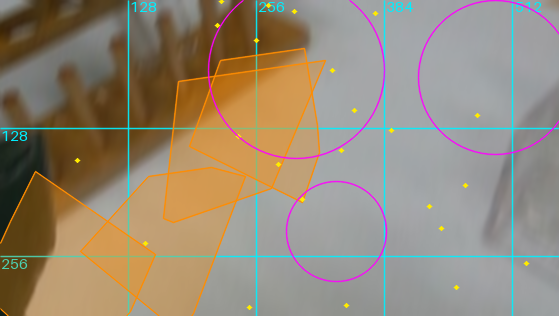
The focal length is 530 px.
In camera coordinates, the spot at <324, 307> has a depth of 239mm.
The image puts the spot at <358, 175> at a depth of 289mm.
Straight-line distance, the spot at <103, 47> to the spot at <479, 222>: 293mm.
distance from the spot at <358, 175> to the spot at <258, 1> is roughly 199mm
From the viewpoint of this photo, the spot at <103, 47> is 397mm away.
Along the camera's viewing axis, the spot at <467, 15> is 383mm out.
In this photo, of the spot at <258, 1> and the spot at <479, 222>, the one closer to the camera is the spot at <479, 222>.
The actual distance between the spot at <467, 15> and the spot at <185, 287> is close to 277mm.
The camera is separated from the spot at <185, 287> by 251mm.
